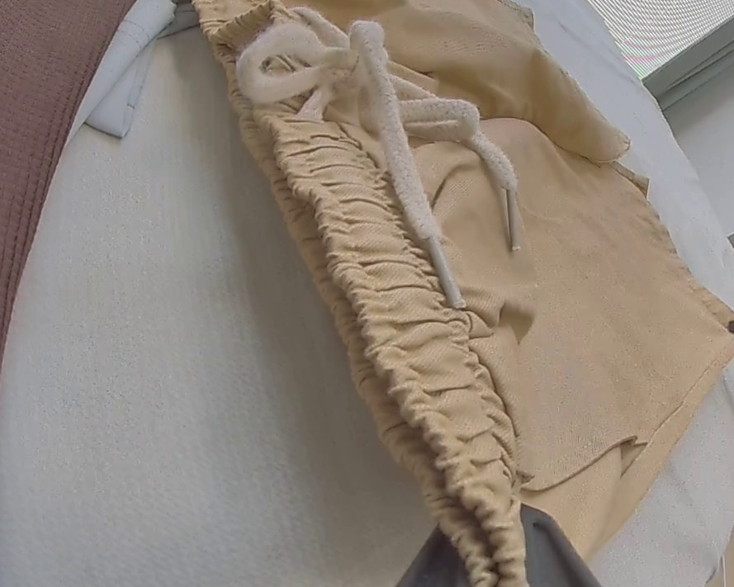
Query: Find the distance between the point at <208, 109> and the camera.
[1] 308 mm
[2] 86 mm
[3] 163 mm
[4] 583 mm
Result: 3
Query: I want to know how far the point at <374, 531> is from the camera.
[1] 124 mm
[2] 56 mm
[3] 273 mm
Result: 1
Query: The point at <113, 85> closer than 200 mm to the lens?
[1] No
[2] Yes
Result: 2
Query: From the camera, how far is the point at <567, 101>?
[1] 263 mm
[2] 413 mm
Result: 1
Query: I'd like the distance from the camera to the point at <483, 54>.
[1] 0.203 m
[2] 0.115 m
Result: 1
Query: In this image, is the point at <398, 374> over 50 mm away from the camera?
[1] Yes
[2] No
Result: 1
